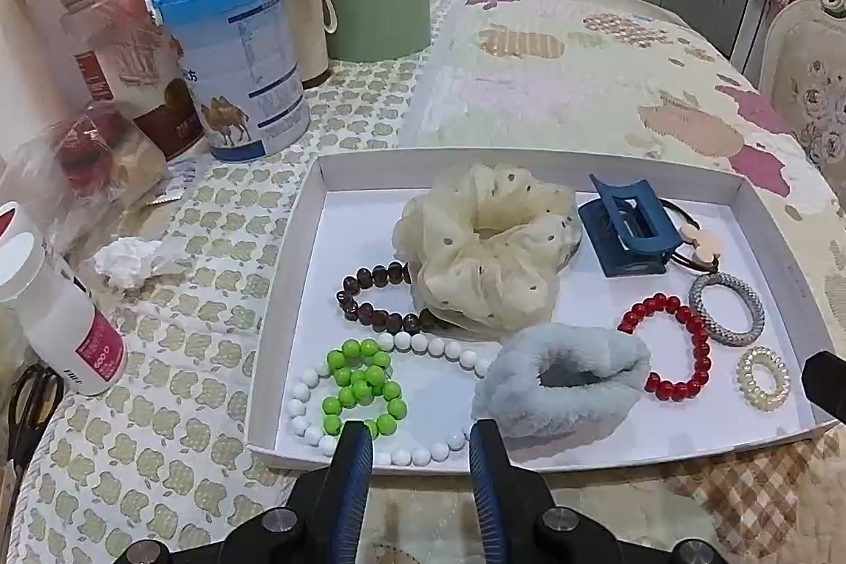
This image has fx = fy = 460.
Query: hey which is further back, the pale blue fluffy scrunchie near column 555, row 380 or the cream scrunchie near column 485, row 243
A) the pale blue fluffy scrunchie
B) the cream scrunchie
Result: B
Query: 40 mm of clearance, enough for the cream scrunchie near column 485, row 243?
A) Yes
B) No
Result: B
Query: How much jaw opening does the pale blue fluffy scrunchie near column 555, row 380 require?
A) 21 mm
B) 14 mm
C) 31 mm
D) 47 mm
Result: D
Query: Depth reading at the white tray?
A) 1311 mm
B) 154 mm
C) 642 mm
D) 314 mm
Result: D
